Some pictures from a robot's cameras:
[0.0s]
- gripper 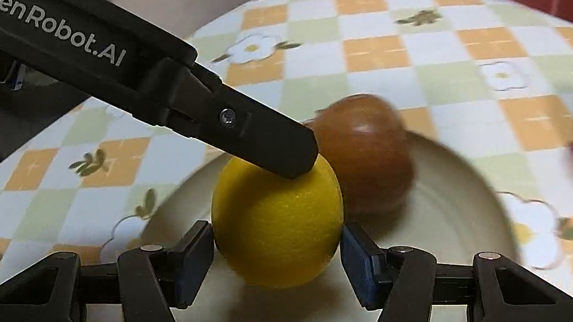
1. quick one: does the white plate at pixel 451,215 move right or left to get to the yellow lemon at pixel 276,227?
left
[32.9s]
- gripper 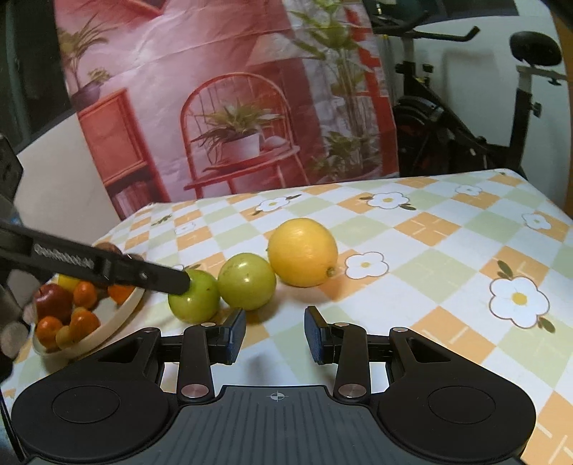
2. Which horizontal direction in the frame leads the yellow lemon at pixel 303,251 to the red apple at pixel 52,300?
left
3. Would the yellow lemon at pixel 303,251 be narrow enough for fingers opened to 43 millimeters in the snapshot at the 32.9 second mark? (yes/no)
no
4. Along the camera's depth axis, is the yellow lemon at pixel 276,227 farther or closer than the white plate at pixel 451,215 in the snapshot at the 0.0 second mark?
closer
